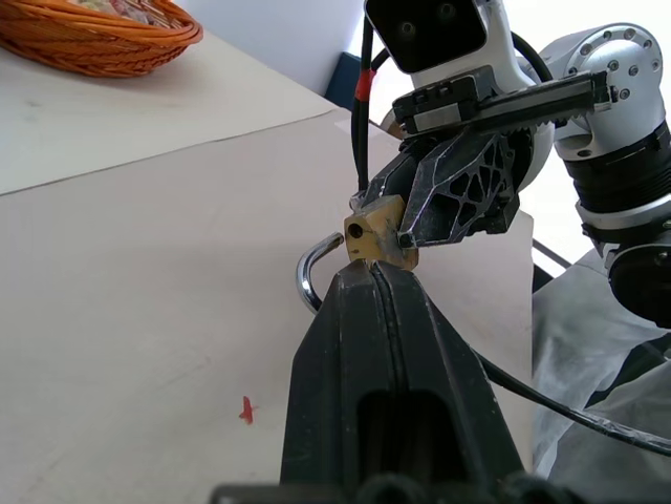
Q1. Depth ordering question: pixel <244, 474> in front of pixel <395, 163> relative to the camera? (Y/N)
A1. N.

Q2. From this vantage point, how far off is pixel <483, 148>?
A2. 5.6 inches.

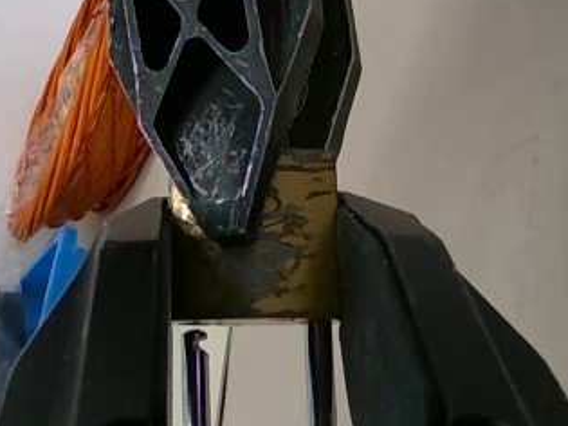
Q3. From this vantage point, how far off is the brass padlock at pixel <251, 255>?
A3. 3.4 inches.

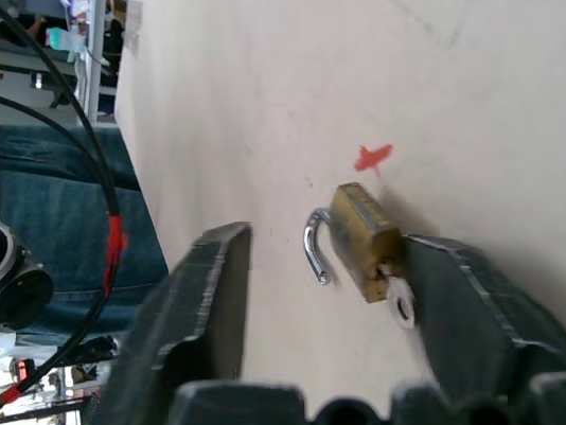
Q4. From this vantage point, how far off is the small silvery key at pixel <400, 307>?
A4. 3.9 inches.

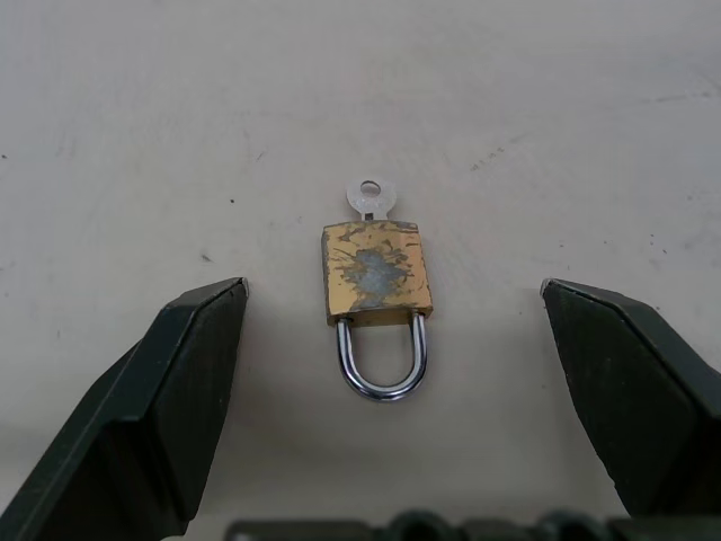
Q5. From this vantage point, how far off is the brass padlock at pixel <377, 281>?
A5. 3.8 inches.

